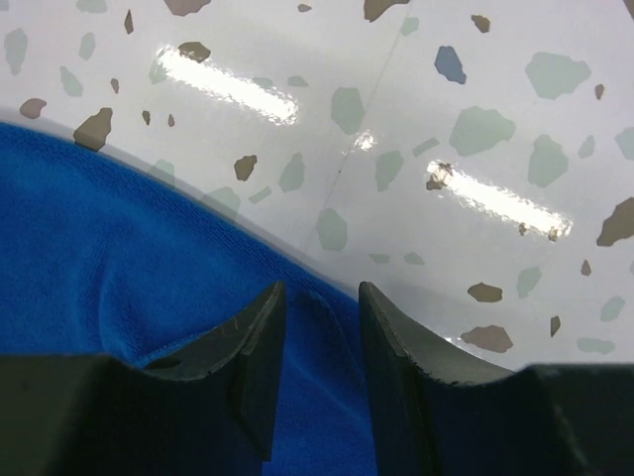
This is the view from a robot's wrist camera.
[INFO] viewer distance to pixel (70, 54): 17.1 cm
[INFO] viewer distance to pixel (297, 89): 16.0 cm
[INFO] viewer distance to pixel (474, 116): 15.2 cm
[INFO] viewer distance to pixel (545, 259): 15.8 cm
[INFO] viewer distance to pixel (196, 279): 17.7 cm
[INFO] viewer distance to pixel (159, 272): 17.9 cm
